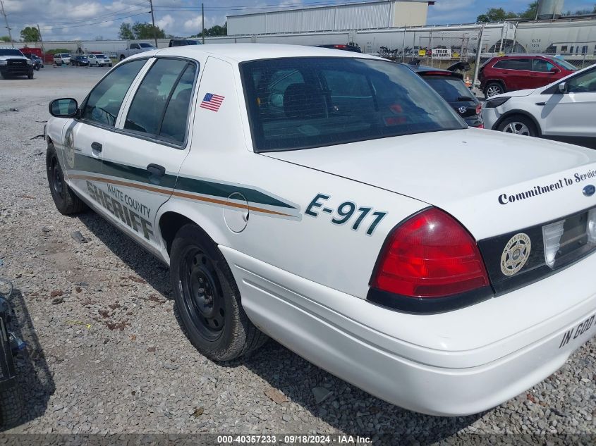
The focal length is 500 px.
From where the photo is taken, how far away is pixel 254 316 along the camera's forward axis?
2.35 metres

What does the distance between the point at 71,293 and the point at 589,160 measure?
3.39m

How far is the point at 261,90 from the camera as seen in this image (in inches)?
104

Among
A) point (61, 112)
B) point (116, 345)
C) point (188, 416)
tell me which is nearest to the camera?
point (188, 416)

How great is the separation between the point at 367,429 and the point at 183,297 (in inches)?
52.0

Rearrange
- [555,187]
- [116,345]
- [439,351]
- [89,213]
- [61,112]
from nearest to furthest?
[439,351], [555,187], [116,345], [61,112], [89,213]

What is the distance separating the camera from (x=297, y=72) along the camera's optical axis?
9.42 ft

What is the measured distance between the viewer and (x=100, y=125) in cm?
378

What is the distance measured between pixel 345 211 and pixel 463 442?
1289 millimetres

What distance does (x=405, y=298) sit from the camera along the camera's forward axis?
5.82ft

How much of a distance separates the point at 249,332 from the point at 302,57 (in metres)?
1.64

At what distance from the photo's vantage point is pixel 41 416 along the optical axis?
245 centimetres

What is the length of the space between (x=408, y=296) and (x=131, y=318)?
220 centimetres

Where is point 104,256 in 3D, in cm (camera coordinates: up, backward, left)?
(-29, -433, 168)

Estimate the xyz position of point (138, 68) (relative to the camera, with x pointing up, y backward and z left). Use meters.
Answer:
(1.11, -3.57, 1.14)

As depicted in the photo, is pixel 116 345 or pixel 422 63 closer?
pixel 116 345

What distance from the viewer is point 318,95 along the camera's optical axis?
9.21 ft

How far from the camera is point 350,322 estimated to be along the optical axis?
1851 millimetres

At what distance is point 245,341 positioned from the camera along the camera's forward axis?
2.62 meters

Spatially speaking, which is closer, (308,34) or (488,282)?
(488,282)

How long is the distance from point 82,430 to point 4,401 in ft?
1.22

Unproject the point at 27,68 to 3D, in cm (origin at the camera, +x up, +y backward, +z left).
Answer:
(889, -2870, 1554)

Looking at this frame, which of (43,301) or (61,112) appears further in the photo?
(61,112)
